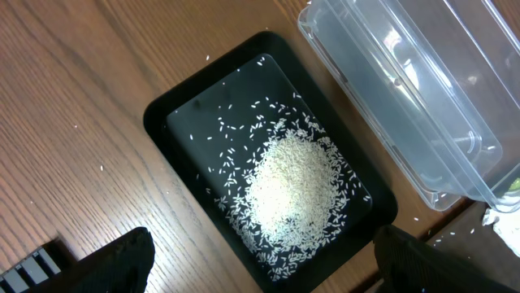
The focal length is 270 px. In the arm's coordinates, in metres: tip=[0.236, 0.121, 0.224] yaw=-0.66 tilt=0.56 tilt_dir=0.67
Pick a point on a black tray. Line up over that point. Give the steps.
Black tray: at (221, 86)
Where the gripper would land: (233, 190)
Gap right in the picture ≈ -0.017 m
Gap up in the picture ≈ 0.128 m
Picture right, in the arm's axes = (cos(yaw), sin(yaw)) = (cos(-0.66), sin(-0.66)) = (0.790, -0.613)
Picture up, in the arm's axes = (-sin(yaw), cos(yaw)) = (0.613, 0.790)
Move = gap right · picture right + gap up · picture up = -0.017 · (0.790, -0.613) + 0.128 · (0.613, 0.790) = (0.065, 0.112) m
New position = tip + move = (0.236, 0.121) + (0.065, 0.112) = (0.301, 0.233) m
Length of the move = √(0.065² + 0.112²) = 0.129 m
Lined up before the move (within 0.02 m)? 0.129 ≥ 0.02, so no
